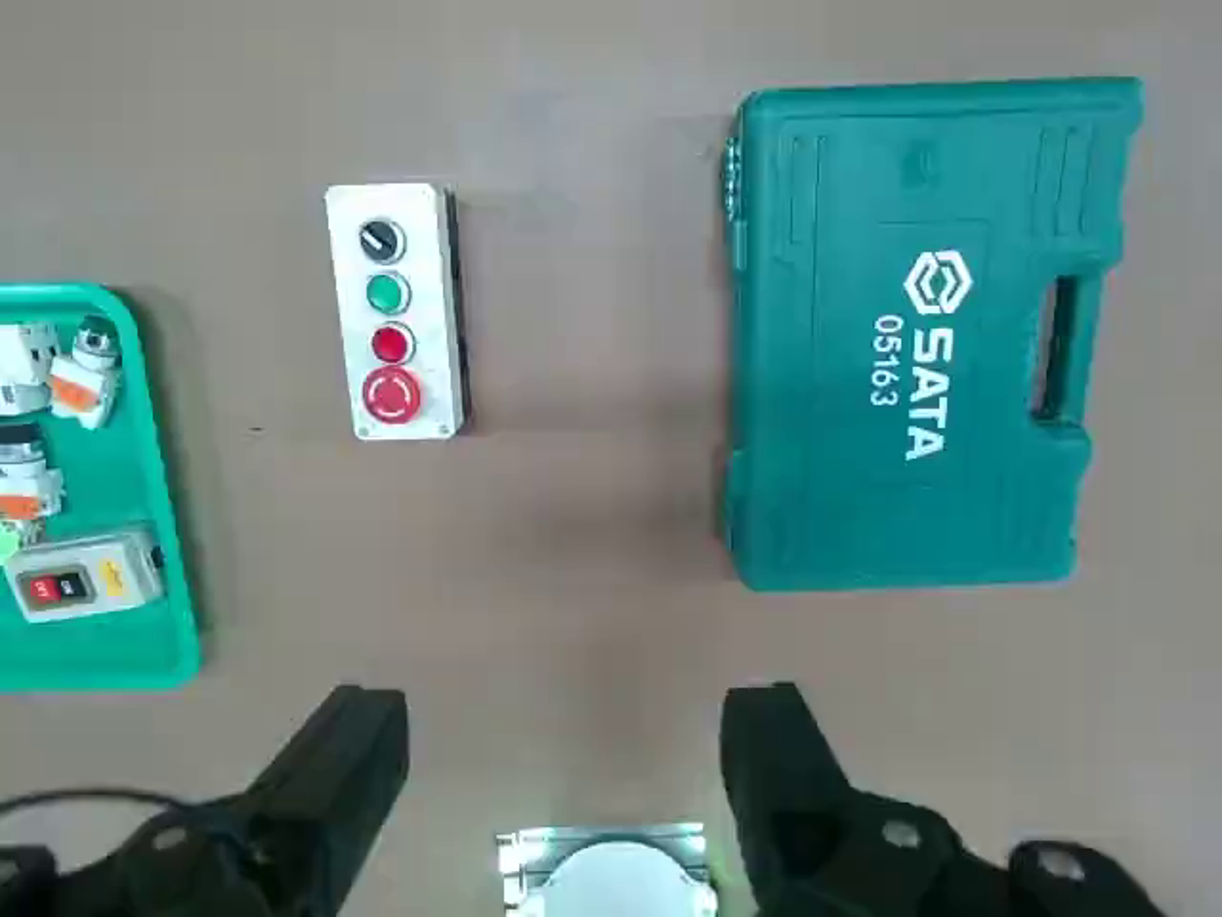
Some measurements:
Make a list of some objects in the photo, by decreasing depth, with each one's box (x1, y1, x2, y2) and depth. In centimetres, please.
- green plastic tray: [0, 283, 200, 692], 59.3 cm
- teal plastic tool case: [724, 78, 1142, 590], 48.4 cm

